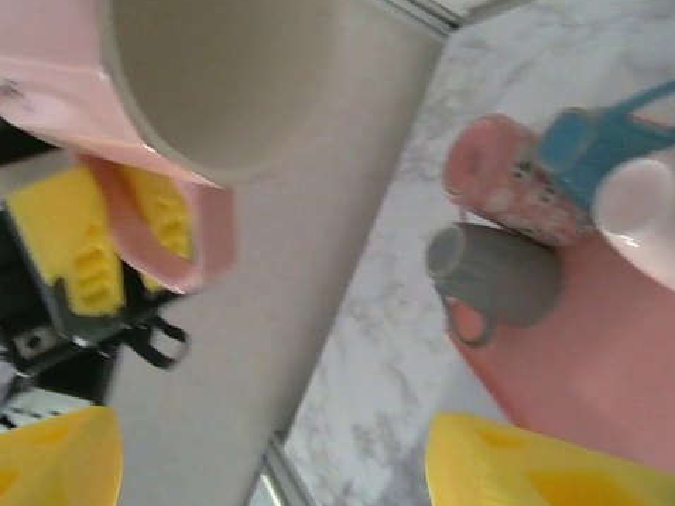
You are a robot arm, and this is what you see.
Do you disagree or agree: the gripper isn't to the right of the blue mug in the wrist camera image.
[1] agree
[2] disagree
1
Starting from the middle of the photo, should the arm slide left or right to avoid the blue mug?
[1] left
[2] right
1
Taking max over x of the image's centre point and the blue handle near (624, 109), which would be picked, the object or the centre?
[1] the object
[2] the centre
1
